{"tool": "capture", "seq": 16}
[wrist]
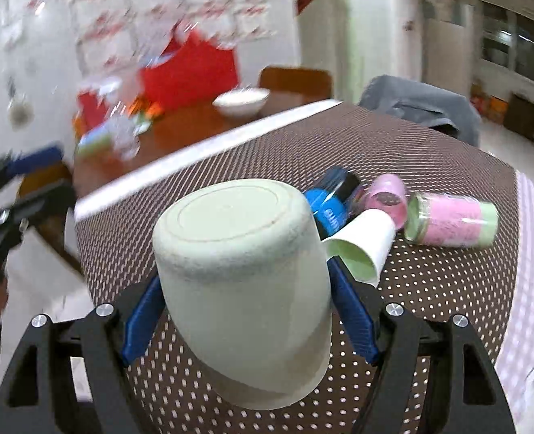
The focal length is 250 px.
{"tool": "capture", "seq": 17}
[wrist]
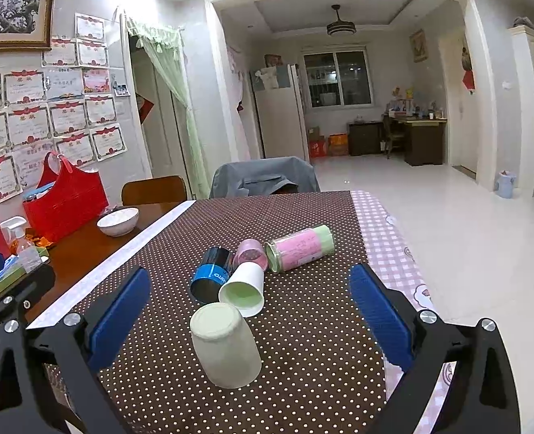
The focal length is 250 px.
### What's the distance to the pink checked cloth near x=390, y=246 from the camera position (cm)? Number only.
52.7

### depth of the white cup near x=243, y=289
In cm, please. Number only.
39.5

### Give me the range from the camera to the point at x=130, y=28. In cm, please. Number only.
125.8

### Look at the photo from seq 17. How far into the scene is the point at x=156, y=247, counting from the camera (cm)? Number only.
67.4

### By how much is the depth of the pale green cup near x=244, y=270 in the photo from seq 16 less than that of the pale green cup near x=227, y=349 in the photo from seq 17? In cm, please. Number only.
16.8

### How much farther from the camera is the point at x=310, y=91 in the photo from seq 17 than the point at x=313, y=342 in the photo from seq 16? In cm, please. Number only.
414.4

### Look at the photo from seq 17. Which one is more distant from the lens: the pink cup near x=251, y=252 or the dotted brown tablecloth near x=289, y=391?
pink cup

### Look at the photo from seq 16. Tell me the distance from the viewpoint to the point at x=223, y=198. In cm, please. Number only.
9.9

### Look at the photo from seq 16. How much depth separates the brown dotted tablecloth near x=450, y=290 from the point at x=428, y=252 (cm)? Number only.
4.8

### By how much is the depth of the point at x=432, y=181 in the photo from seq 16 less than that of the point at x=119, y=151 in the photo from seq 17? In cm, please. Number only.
95.9

